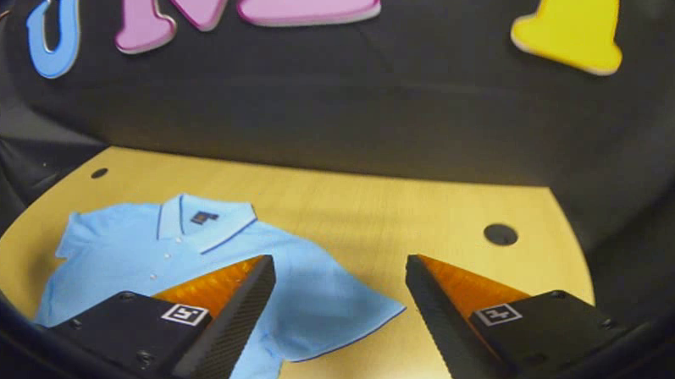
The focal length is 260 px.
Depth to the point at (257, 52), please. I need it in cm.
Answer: 26.9 cm
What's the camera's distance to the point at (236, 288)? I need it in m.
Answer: 0.106 m
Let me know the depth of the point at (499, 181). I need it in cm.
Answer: 42.6 cm
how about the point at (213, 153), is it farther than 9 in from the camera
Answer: yes
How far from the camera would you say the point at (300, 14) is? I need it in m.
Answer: 0.219 m
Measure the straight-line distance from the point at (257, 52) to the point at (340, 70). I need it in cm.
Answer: 11.3 cm
